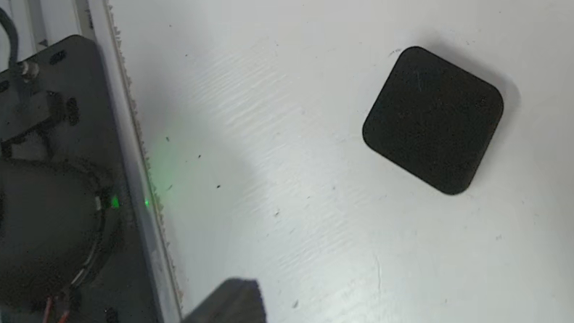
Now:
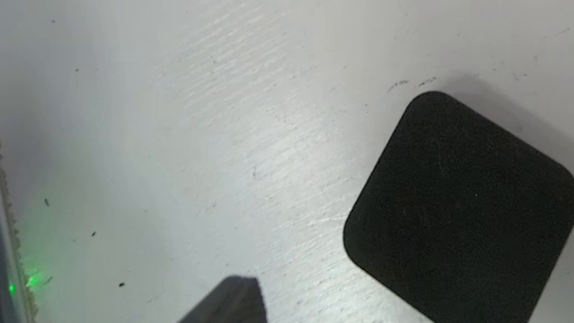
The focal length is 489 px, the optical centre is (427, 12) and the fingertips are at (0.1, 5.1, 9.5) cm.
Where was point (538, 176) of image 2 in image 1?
[478, 90]
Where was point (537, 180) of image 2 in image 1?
[477, 92]
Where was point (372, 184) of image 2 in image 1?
[379, 101]
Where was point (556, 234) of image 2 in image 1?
[490, 122]
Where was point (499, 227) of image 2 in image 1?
[456, 121]
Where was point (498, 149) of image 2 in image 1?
[454, 75]
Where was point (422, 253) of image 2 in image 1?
[410, 140]
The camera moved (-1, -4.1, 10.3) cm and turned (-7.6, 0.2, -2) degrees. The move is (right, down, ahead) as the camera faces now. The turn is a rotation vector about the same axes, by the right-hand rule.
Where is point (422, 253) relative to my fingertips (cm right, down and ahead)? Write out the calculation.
Same point in image 1: (410, 140)
Lens distortion: small
Corrected for the turn = (410, 140) rotated by (7.6, -0.2, 2) degrees = (406, 72)
Shift in y = 72 − 253 = -181 px
Pixels from centre = 72 − 12 = 60 px
Depth = (focal length × move down − pixels from centre × move ahead) ÷ shift = (489 × (-4.1) − 60 × 10.3) ÷ (-181) = (-2004.9 − 618) ÷ (-181) = -2622.9 ÷ (-181) = 14.5 cm
Right of the camera ≈ -0.2 cm
Down from the camera ≈ 6.7 cm
From the fingertips = (right, down, depth) − fingertips = (-0.2, 6.7, 14.5) − (0.1, 5.1, 9.5) = (-0.3, 1.6, 5.0) cm
Would closing now pinch that exact spot? no
